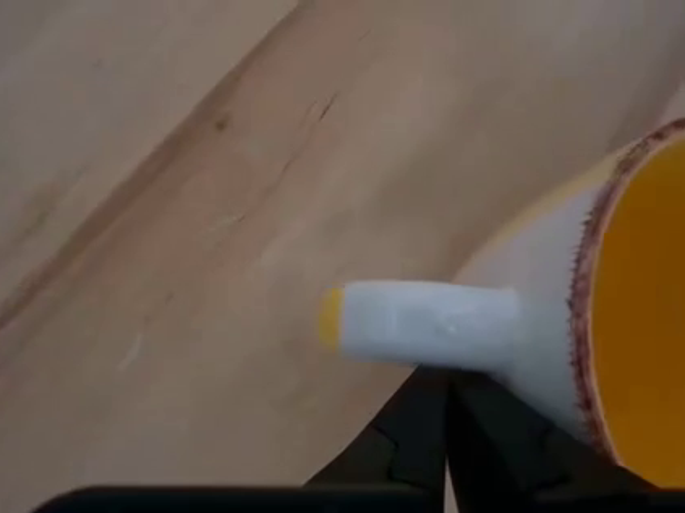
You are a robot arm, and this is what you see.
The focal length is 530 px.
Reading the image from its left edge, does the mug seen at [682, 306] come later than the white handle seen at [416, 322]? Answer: yes
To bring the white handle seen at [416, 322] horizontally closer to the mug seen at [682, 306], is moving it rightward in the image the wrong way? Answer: no
